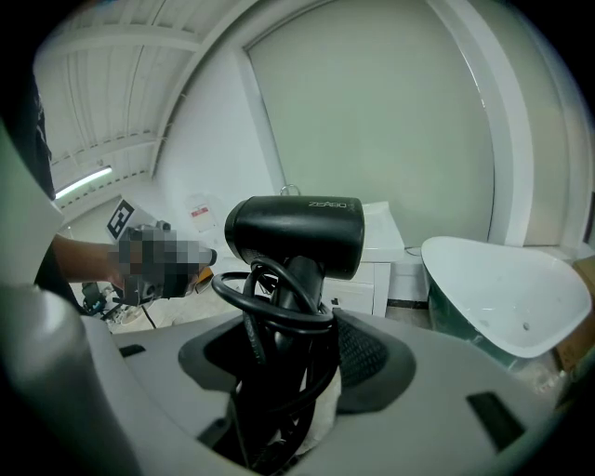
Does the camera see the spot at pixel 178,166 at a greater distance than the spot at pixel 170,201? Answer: no
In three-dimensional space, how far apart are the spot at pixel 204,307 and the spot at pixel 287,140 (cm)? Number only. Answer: 197.2
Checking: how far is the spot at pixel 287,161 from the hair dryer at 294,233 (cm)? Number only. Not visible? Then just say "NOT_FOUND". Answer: 107.9
